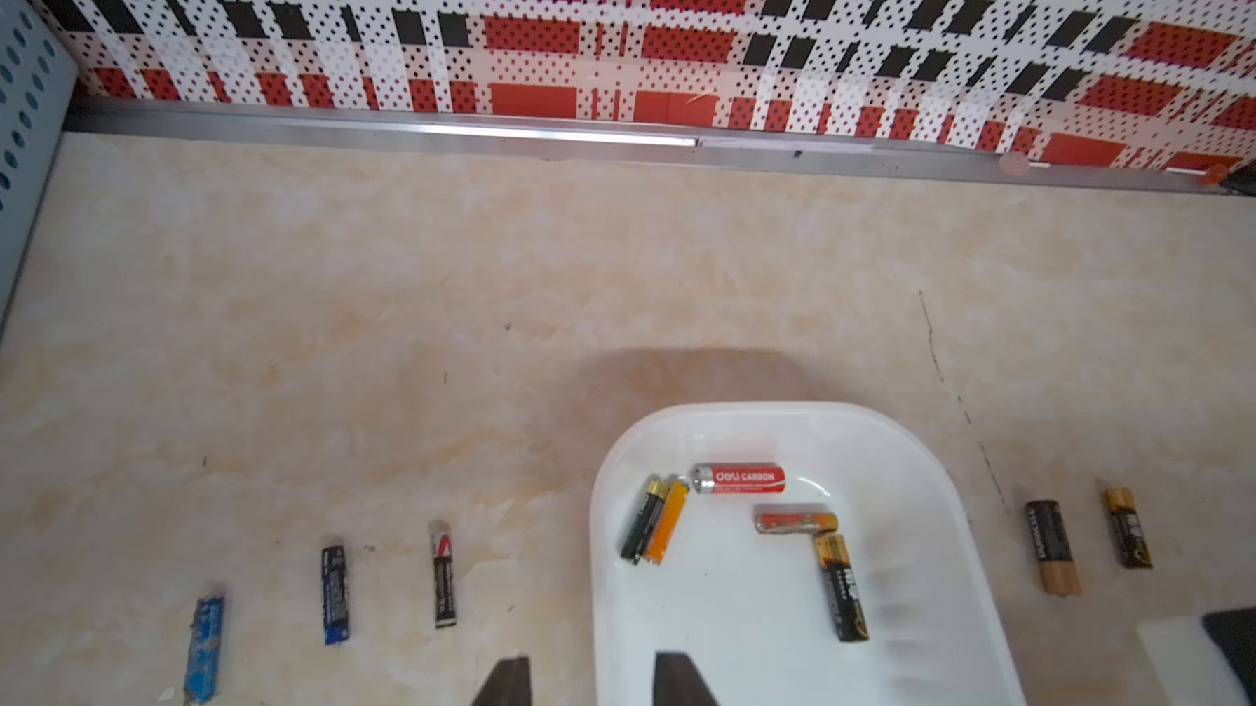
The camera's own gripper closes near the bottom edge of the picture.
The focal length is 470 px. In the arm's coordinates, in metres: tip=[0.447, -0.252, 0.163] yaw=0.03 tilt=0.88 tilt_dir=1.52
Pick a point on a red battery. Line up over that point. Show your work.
Red battery: at (741, 479)
Going straight down, the gripper lands at: (559, 652)
Gap right in the picture: about 0.096 m
Gap up in the picture: about 0.080 m
Picture right, in the arm's axes = (cos(yaw), sin(yaw)) = (cos(0.03), sin(0.03)) = (1.000, 0.030)
Picture up, in the arm's axes = (-sin(yaw), cos(yaw)) = (-0.030, 1.000)
Move = gap right * picture right + gap up * picture up = 0.096 * (1.000, 0.030) + 0.080 * (-0.030, 1.000) = (0.094, 0.083) m
New position = tip + move = (0.447, -0.252) + (0.094, 0.083) = (0.541, -0.169) m
Length of the move = sqrt(0.094^2 + 0.083^2) = 0.125 m
Lined up to begin with (within 0.02 m)? 0.125 >= 0.02, so no
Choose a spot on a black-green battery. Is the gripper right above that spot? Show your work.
Black-green battery: at (639, 524)
Going straight down, the gripper lands at: (559, 652)
Gap right in the picture: about 0.040 m
Gap up in the picture: about 0.058 m
Picture right, in the arm's axes = (cos(yaw), sin(yaw)) = (cos(0.03), sin(0.03)) = (1.000, 0.030)
Picture up, in the arm's axes = (-sin(yaw), cos(yaw)) = (-0.030, 1.000)
Move = gap right * picture right + gap up * picture up = 0.040 * (1.000, 0.030) + 0.058 * (-0.030, 1.000) = (0.038, 0.059) m
New position = tip + move = (0.447, -0.252) + (0.038, 0.059) = (0.485, -0.193) m
Length of the move = sqrt(0.038^2 + 0.059^2) = 0.070 m
Lined up (within 0.02 m)? 0.070 >= 0.02, so no
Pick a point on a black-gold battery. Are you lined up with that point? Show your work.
Black-gold battery: at (840, 591)
Going straight down, the gripper lands at: (559, 652)
Gap right in the picture: about 0.143 m
Gap up in the picture: about 0.027 m
Picture right, in the arm's axes = (cos(yaw), sin(yaw)) = (cos(0.03), sin(0.03)) = (1.000, 0.030)
Picture up, in the arm's axes = (-sin(yaw), cos(yaw)) = (-0.030, 1.000)
Move = gap right * picture right + gap up * picture up = 0.143 * (1.000, 0.030) + 0.027 * (-0.030, 1.000) = (0.142, 0.031) m
New position = tip + move = (0.447, -0.252) + (0.142, 0.031) = (0.589, -0.221) m
Length of the move = sqrt(0.142^2 + 0.031^2) = 0.145 m
Lined up (within 0.02 m)? 0.145 >= 0.02, so no
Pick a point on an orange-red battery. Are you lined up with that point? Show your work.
Orange-red battery: at (794, 521)
Going straight down, the gripper lands at: (559, 652)
Gap right in the picture: about 0.125 m
Gap up in the picture: about 0.060 m
Picture right, in the arm's axes = (cos(yaw), sin(yaw)) = (cos(0.03), sin(0.03)) = (1.000, 0.030)
Picture up, in the arm's axes = (-sin(yaw), cos(yaw)) = (-0.030, 1.000)
Move = gap right * picture right + gap up * picture up = 0.125 * (1.000, 0.030) + 0.060 * (-0.030, 1.000) = (0.123, 0.064) m
New position = tip + move = (0.447, -0.252) + (0.123, 0.064) = (0.570, -0.188) m
Length of the move = sqrt(0.123^2 + 0.064^2) = 0.139 m
Lined up (within 0.02 m)? 0.139 >= 0.02, so no
